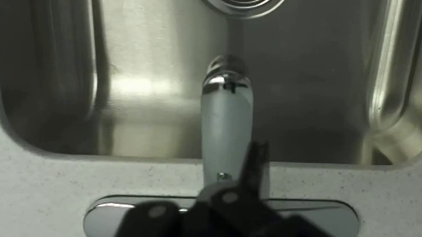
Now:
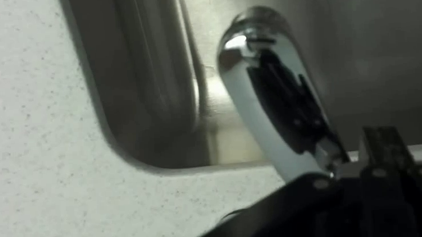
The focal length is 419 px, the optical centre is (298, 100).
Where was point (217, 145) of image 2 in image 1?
[104, 137]
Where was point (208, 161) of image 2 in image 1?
[96, 151]
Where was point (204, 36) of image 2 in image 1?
[112, 37]
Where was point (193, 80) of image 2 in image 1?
[93, 74]
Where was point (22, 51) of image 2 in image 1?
out of view
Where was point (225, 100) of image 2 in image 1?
[124, 96]
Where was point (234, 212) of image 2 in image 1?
[108, 196]
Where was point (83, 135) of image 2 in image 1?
out of view
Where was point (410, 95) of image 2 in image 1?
[283, 118]
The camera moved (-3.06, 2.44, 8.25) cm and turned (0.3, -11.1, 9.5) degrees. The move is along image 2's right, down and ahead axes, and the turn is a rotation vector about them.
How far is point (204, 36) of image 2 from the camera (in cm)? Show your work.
Match in image 1: (112, 37)
Lens distortion: small
Without the rotation = (112, 37) rotated by (-0.3, 11.1, -9.5) degrees = (195, 66)
Disparity in y = 66 - 36 = 30 px
Pixels from centre = 66 - 100 = -34 px
Depth = (focal length · move down - pixels from centre · move ahead) / disparity = (419 · 2.44 - (-34) · 8.25) / 30 = (1022.36 - (-280.5)) / 30 = 1302.86 / 30 = 43.4 cm
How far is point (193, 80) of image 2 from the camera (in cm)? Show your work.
Match in image 1: (93, 74)
Lens distortion: small
Without the rotation = (93, 74) rotated by (-0.3, 11.1, -9.5) degrees = (185, 103)
Disparity in y = 103 - 80 = 23 px
Pixels from centre = 103 - 100 = 3 px
Depth = (focal length · move down - pixels from centre · move ahead) / disparity = (419 · 2.44 - 3 · 8.25) / 23 = (1022.36 - 24.75) / 23 = 997.61 / 23 = 43.4 cm
